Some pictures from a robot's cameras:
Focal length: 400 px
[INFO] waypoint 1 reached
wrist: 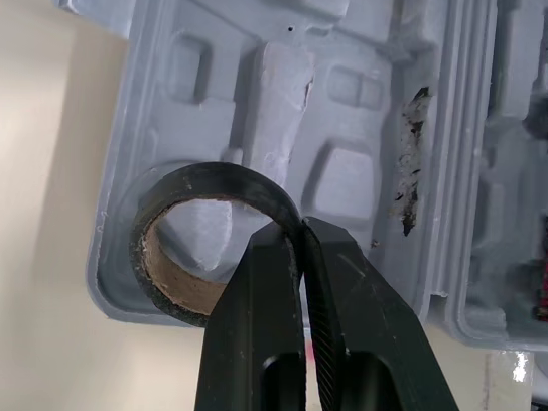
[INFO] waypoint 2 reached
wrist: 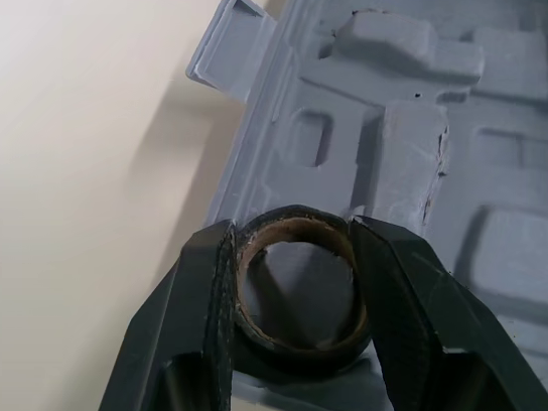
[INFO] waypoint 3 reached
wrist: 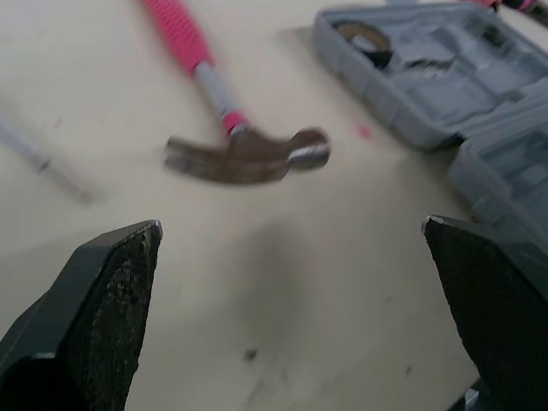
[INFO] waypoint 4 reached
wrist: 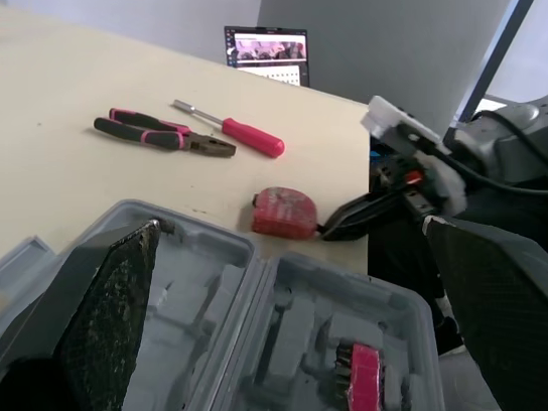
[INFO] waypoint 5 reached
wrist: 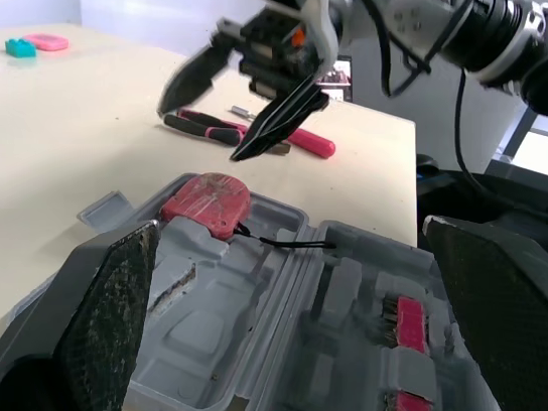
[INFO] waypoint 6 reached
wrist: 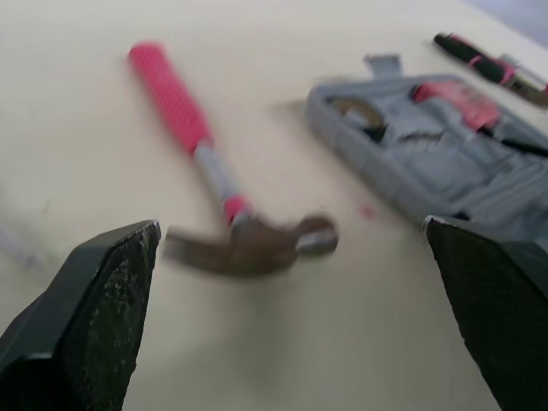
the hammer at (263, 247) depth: 5.9 inches
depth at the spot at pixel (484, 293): 3.1 inches
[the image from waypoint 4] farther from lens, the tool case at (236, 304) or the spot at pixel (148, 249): The tool case at (236, 304)
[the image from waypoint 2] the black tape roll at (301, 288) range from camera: 4.0 inches
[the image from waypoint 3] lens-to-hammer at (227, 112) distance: 7.1 inches
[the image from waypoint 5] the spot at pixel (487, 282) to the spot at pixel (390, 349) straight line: 6.6 inches
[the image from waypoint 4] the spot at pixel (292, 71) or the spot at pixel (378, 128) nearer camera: The spot at pixel (378, 128)
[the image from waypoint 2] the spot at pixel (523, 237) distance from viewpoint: 4.4 inches
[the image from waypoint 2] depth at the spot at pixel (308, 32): 5.9 inches
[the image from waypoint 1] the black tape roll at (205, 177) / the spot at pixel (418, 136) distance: 4.3 inches
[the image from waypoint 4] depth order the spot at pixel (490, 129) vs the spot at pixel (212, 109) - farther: The spot at pixel (212, 109)
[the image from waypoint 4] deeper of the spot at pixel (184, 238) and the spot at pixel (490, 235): The spot at pixel (184, 238)
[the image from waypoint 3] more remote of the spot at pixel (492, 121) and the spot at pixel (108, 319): The spot at pixel (492, 121)
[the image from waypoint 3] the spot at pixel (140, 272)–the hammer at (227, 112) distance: 4.3 inches
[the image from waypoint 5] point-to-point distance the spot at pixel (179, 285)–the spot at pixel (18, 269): 3.8 inches
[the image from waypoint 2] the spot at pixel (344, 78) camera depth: 5.5 inches
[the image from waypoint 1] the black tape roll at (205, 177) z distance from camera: 3.4 inches
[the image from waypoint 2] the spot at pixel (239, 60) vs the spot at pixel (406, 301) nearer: The spot at pixel (406, 301)
